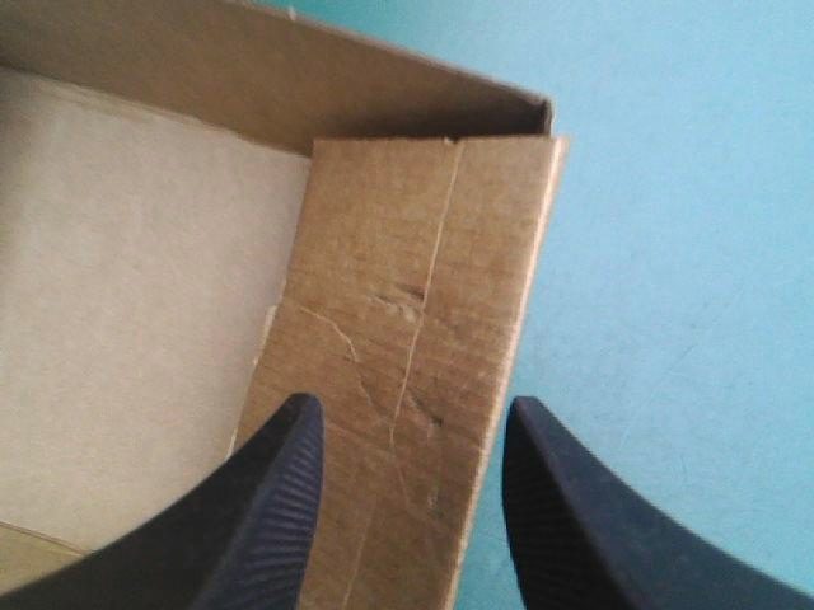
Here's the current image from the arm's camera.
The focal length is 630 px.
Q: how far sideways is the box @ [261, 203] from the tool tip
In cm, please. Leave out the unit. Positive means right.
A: -6.1
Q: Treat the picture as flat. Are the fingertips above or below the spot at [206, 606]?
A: above
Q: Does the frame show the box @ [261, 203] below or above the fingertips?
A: above
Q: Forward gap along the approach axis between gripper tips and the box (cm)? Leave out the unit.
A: 14.6
